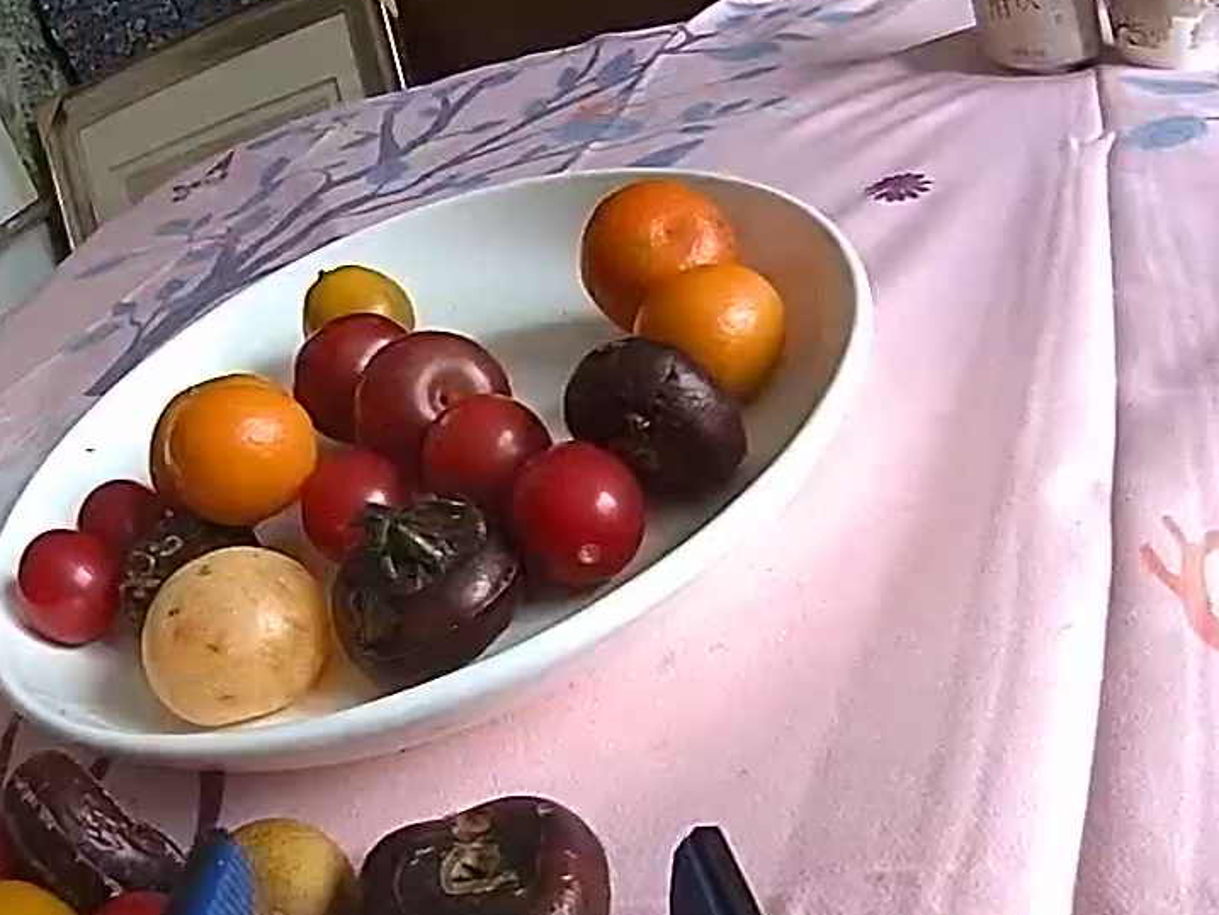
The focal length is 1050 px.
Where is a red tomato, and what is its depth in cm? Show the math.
Location: (577, 509)
Opposite edges: (517, 544), (639, 483)
Span in pixels = √((639 - 517)² + (544 - 483)²) = 136 px
Physical span ≈ 2.8 cm
Distance = focal length × physical span / span in pixels = 1050 × 2.8 / 136 = 21.6 cm
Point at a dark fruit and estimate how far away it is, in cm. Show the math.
Location: (643, 402)
Opposite edges: (623, 461), (697, 366)
Span in pixels = √((697 - 623)² + (461 - 366)²) = 120 px
Physical span ≈ 2.6 cm
Distance = focal length × physical span / span in pixels = 1050 × 2.6 / 120 = 22.8 cm
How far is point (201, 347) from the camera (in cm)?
36.9
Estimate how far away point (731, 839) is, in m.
0.174
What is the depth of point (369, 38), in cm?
124.1
